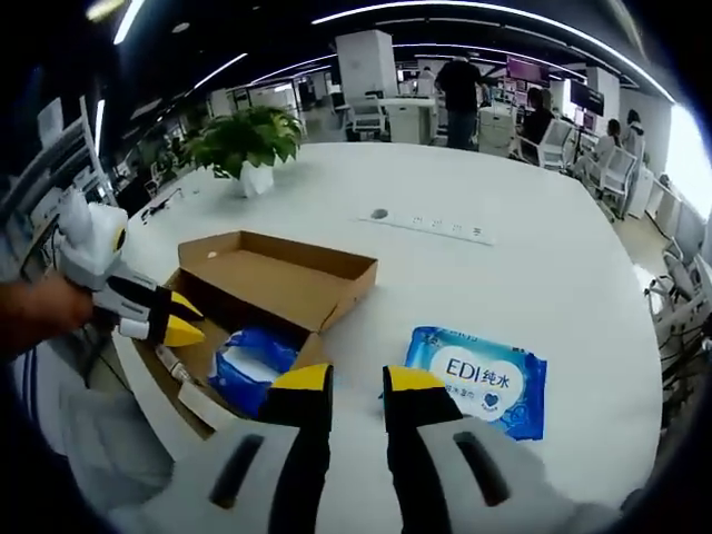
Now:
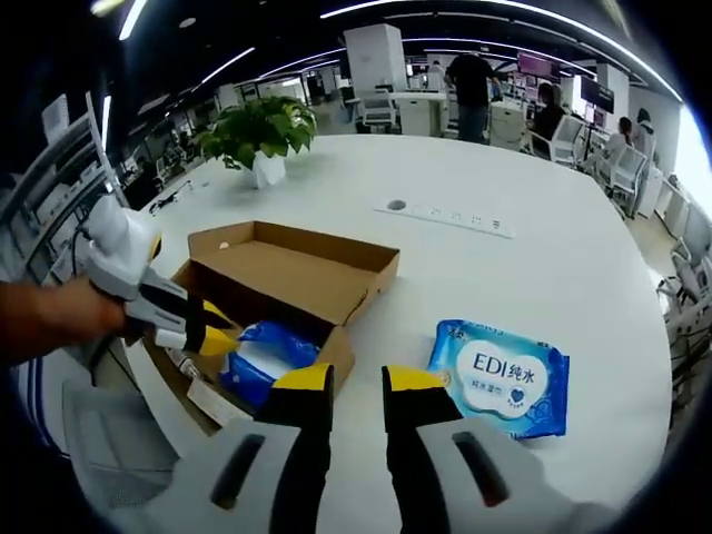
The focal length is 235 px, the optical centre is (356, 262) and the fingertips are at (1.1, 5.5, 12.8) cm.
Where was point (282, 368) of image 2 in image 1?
[265, 372]
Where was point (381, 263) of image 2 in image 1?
[358, 271]
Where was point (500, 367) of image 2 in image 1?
[473, 372]
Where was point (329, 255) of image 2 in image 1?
[310, 264]
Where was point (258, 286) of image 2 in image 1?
[241, 294]
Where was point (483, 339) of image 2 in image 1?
[457, 345]
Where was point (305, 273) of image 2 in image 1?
[287, 281]
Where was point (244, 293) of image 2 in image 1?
[231, 302]
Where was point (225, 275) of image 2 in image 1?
[211, 284]
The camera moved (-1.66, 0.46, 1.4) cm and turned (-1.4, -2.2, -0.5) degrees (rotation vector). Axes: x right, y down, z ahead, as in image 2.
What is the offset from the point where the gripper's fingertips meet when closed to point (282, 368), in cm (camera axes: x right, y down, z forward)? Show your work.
Match in image 1: (265, 372)
Lens distortion: too large to triangulate
Depth ≈ 22.1 cm
Right of the camera ≈ -7.8 cm
Down from the camera ≈ 11.2 cm
From the fingertips = (right, down, depth) - fingertips = (-7.8, 11.2, 22.1) - (1.1, 5.5, 12.8) = (-8.9, 5.7, 9.3) cm
If I closed now, would that point be between the fingertips? no
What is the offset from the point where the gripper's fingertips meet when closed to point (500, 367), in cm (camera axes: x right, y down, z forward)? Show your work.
Match in image 1: (473, 372)
Lens distortion: too large to triangulate
Depth ≈ 18.7 cm
Right of the camera ≈ 14.5 cm
Down from the camera ≈ 10.6 cm
From the fingertips = (right, down, depth) - fingertips = (14.5, 10.6, 18.7) - (1.1, 5.5, 12.8) = (13.4, 5.1, 5.9) cm
If I closed now, would that point be between the fingertips? no
